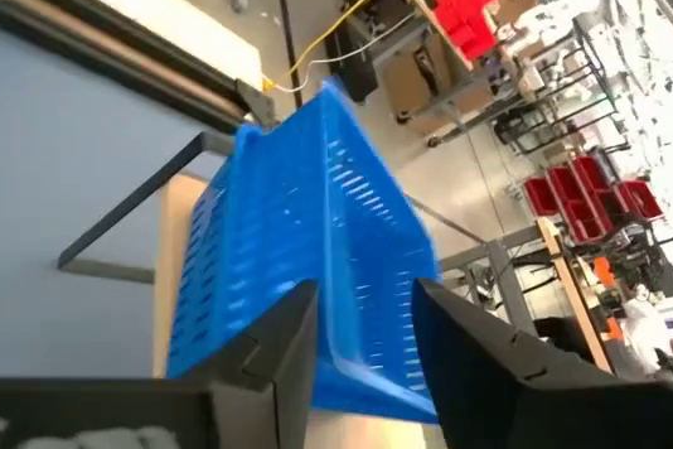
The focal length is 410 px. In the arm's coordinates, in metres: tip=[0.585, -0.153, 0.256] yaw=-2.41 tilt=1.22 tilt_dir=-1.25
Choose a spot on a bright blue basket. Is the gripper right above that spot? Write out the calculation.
Bright blue basket: pixel (296, 268)
Spot straight below the gripper: (34, 435)
Gap right in the picture: about 0.001 m
Gap up in the picture: about 0.022 m
Picture right, in the arm's axes = (cos(yaw), sin(yaw)) = (cos(-2.41), sin(-2.41)) = (-0.744, -0.668)
Picture up, in the arm's axes = (-sin(yaw), cos(yaw)) = (0.668, -0.744)
Move = gap right * picture right + gap up * picture up = 0.001 * (-0.744, -0.668) + 0.022 * (0.668, -0.744) = (0.014, -0.017) m
Target = tip + move = (0.585, -0.153) + (0.014, -0.017) = (0.599, -0.170) m
Distance to move = sqrt(0.014^2 + (-0.017)^2) = 0.022 m
Lined up (within 0.02 m)? 0.022 >= 0.02, so no
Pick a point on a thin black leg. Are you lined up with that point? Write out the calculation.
Thin black leg: pixel (126, 208)
Spot straight below the gripper: (34, 435)
Gap right in the picture: about -0.027 m, ignoring height (the point only appears right of the landing spot because of the viewpoint)
Gap up in the picture: about 0.099 m
Picture right, in the arm's axes = (cos(yaw), sin(yaw)) = (cos(-2.41), sin(-2.41)) = (-0.744, -0.668)
Picture up, in the arm's axes = (-sin(yaw), cos(yaw)) = (0.668, -0.744)
Move = gap right * picture right + gap up * picture up = -0.027 * (-0.744, -0.668) + 0.099 * (0.668, -0.744) = (0.086, -0.056) m
Target = tip + move = (0.585, -0.153) + (0.086, -0.056) = (0.671, -0.209) m
Distance to move = sqrt(0.086^2 + (-0.056)^2) = 0.103 m
Lined up (within 0.02 m)? 0.103 >= 0.02, so no
